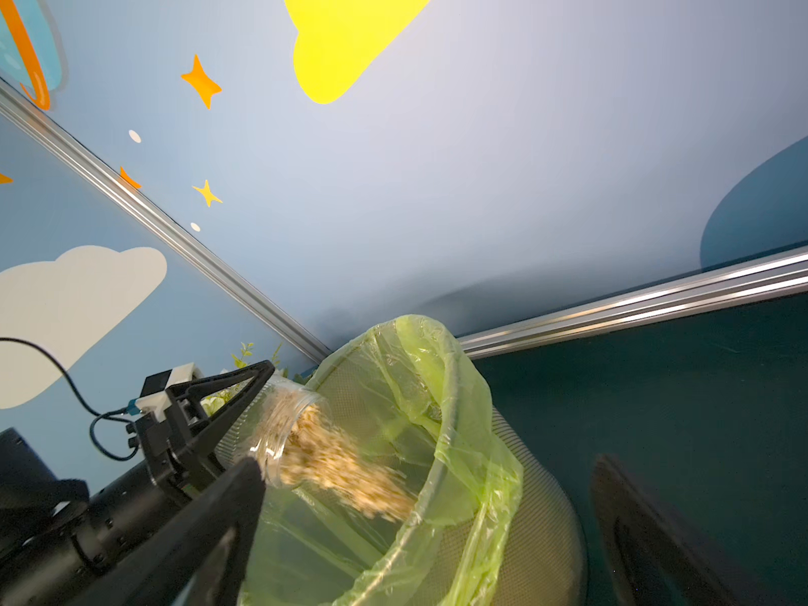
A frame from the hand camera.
Q: lateral offset of the jar located at (276, 426) from the end effector's fingertips. In mm, please. A rough figure will do. Format: JSON Positive means left.
Answer: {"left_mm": 115}
